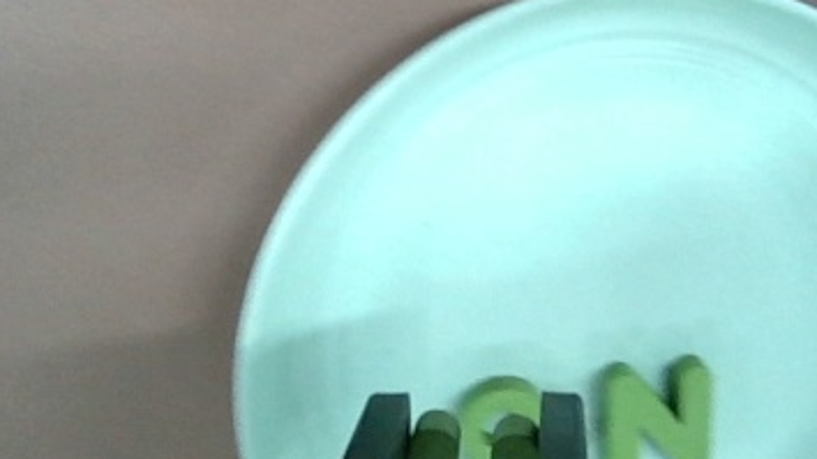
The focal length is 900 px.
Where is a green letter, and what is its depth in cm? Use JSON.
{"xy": [677, 425], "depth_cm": 23.8}
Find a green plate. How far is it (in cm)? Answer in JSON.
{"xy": [642, 171], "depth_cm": 23.3}
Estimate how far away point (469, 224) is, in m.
0.227
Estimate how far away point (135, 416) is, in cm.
22.6
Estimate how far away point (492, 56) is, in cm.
21.1
